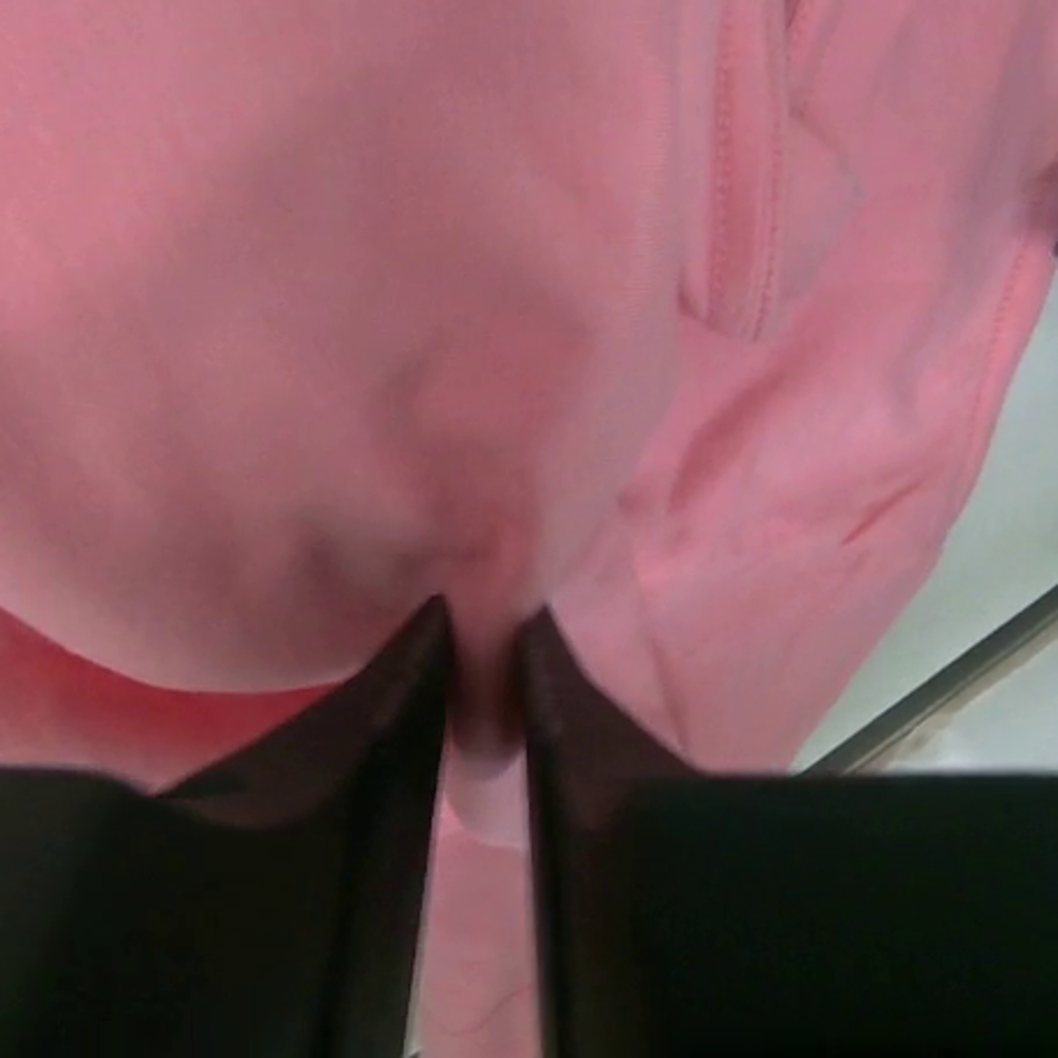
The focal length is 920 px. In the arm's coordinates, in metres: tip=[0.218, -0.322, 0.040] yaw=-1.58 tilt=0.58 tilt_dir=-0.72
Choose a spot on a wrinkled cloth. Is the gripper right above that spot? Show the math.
Wrinkled cloth: at (249, 298)
Going straight down, the gripper lands at: (482, 611)
Error right in the image ≈ -0.028 m
Error up in the image ≈ 0.050 m
Image right, in the arm's axes = (cos(yaw), sin(yaw)) = (cos(-1.58), sin(-1.58)) = (-0.009, -1.000)
Image up, in the arm's axes = (-sin(yaw), cos(yaw)) = (1.000, -0.009)
Move = error right · image right + error up · image up = -0.028 · (-0.009, -1.000) + 0.050 · (1.000, -0.009) = (0.050, 0.028) m
New position = tip + move = (0.218, -0.322) + (0.050, 0.028) = (0.268, -0.294) m
Length of the move = √(0.050² + 0.028²) = 0.057 m
Lined up (within 0.02 m)? 0.057 ≥ 0.02, so no
